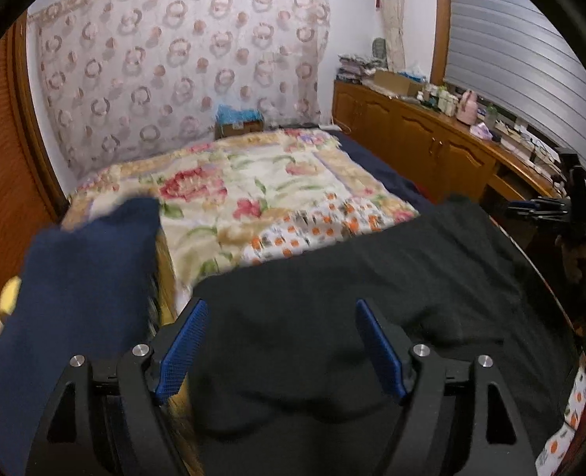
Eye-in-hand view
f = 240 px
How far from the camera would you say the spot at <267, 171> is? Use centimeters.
90.0 centimeters.
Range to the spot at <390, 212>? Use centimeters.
75.2 centimeters.
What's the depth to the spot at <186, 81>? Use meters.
1.319 meters.
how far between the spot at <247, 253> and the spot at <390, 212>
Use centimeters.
48.8 centimeters.
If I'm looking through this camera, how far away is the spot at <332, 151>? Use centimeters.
107.1 centimeters.
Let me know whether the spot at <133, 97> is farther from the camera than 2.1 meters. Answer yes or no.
No.
